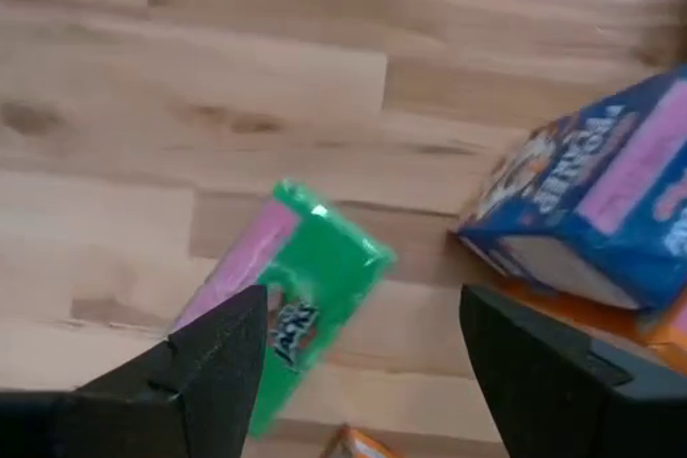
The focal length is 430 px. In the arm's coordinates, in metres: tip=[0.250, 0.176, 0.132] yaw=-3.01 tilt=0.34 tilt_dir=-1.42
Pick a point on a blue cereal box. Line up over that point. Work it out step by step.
Blue cereal box: at (619, 188)
Spot straight below the gripper: (364, 286)
Gap right in the picture ≈ 0.079 m
Gap up in the picture ≈ 0.030 m
Picture right, in the arm's axes = (cos(yaw), sin(yaw)) = (cos(-3.01), sin(-3.01)) = (-0.991, -0.131)
Picture up, in the arm's axes = (-sin(yaw), cos(yaw)) = (0.131, -0.991)
Move = gap right × picture right + gap up × picture up = 0.079 × (-0.991, -0.131) + 0.030 × (0.131, -0.991) = (-0.074, -0.040) m
New position = tip + move = (0.250, 0.176) + (-0.074, -0.040) = (0.176, 0.136) m
Distance to move = √((-0.074)² + (-0.040)²) = 0.084 m
Lined up already (within 0.02 m)? 0.084 ≥ 0.02, so no
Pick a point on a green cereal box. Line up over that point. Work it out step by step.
Green cereal box: at (293, 300)
Spot straight below the gripper: (364, 286)
Gap right in the picture ≈ -0.021 m
Gap up in the picture ≈ -0.004 m
Picture right, in the arm's axes = (cos(yaw), sin(yaw)) = (cos(-3.01), sin(-3.01)) = (-0.991, -0.131)
Picture up, in the arm's axes = (-sin(yaw), cos(yaw)) = (0.131, -0.991)
Move = gap right × picture right + gap up × picture up = -0.021 × (-0.991, -0.131) + (-0.004) × (0.131, -0.991) = (0.020, 0.007) m
New position = tip + move = (0.250, 0.176) + (0.020, 0.007) = (0.270, 0.183) m
Distance to move = √(0.020² + 0.007²) = 0.021 m
Lined up already (within 0.02 m)? 0.021 ≥ 0.02, so no
